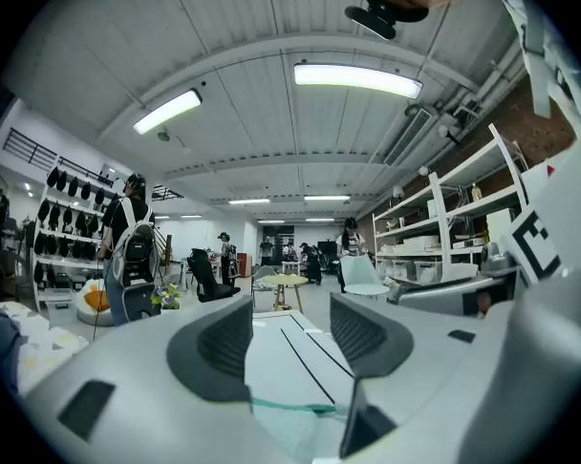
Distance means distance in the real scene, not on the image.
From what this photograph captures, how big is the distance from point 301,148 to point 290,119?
0.66 metres

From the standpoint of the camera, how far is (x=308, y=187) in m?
3.83

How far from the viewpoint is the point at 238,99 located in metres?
1.34

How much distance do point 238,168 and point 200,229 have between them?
2601 mm

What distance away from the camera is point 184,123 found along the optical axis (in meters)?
1.56

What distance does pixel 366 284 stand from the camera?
1579 mm

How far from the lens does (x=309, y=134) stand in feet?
6.47

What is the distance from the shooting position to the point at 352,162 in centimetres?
233.7

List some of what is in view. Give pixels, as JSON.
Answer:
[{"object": "pouch", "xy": [294, 430]}]

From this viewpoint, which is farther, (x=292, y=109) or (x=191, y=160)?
(x=191, y=160)

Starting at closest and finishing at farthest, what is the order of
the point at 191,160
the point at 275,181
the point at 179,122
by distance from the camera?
the point at 179,122
the point at 191,160
the point at 275,181

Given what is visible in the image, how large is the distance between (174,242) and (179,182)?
2.00 metres

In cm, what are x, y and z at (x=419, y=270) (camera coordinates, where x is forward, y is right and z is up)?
(153.0, 172.3, -54.0)

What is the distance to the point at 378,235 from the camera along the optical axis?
2.85 meters

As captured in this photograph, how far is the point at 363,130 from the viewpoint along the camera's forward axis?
1766 mm

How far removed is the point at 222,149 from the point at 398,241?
4.17 m

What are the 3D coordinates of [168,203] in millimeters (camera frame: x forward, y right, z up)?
(3917, -4033, 897)

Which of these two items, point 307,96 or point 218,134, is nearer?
point 307,96
